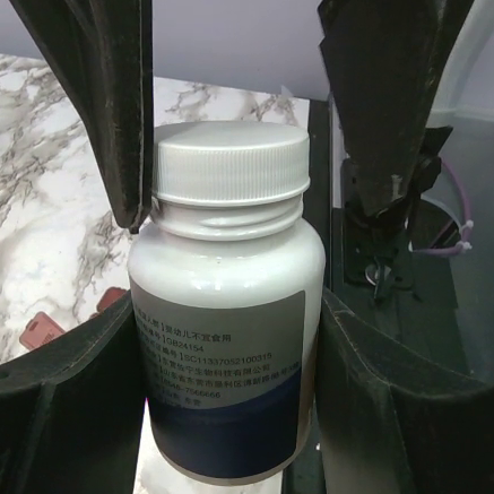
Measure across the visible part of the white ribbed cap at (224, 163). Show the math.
Physical span: about 3.3 cm
Edge pixels: (155, 163), (308, 163)
Span in pixels = 308 - 155 = 153 px
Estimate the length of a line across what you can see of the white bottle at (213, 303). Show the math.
Physical span: about 4.5 cm
Edge pixels: (133, 303), (320, 303)
Span in pixels = 320 - 133 = 187 px
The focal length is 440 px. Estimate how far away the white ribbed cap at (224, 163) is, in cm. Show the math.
Depth = focal length * physical span / span in pixels = 440 * 3.3 / 153 = 9.5 cm
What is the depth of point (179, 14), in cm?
65.3
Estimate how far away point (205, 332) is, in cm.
9.7
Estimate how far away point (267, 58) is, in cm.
69.2
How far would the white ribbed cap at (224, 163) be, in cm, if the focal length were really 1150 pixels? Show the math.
Depth = focal length * physical span / span in pixels = 1150 * 3.3 / 153 = 24.8 cm
